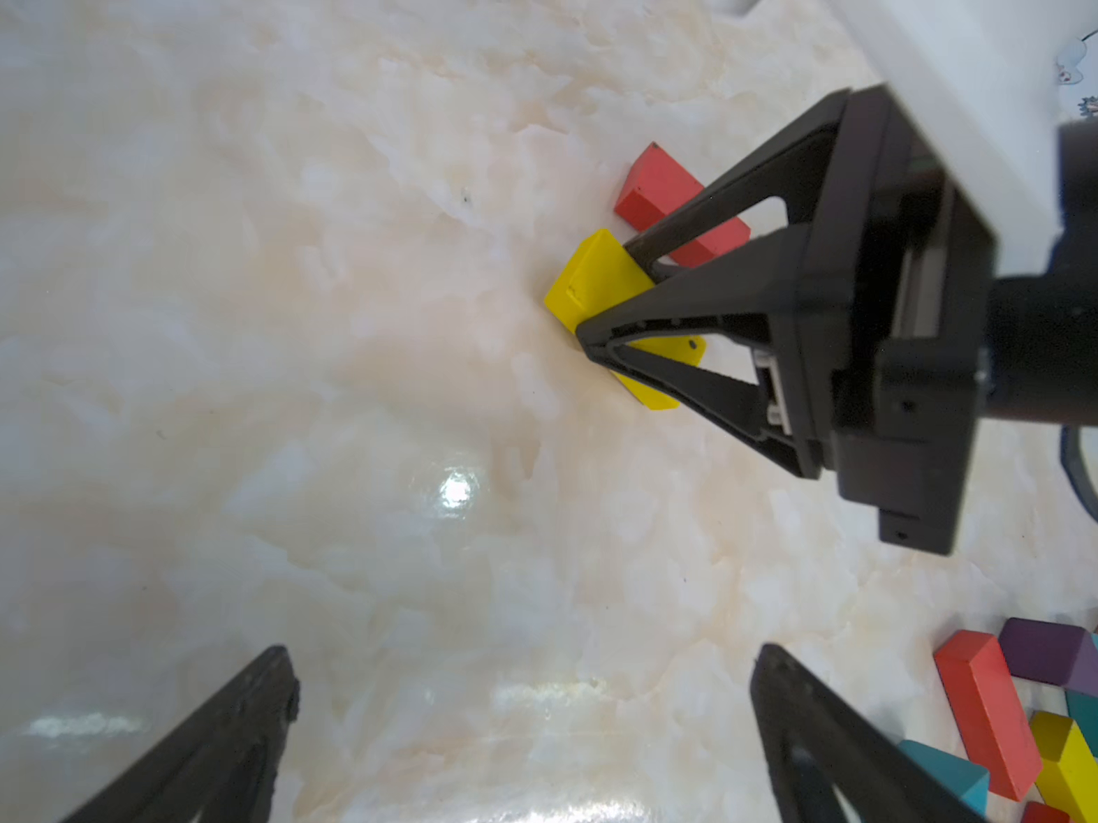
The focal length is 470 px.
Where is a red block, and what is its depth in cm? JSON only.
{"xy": [987, 710], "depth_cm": 21.1}
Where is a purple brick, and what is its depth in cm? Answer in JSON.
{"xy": [1052, 653], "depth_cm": 22.9}
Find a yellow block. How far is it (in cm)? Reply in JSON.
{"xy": [600, 280], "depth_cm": 16.2}
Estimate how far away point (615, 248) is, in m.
0.16
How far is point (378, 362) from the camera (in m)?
0.15
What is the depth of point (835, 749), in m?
0.07
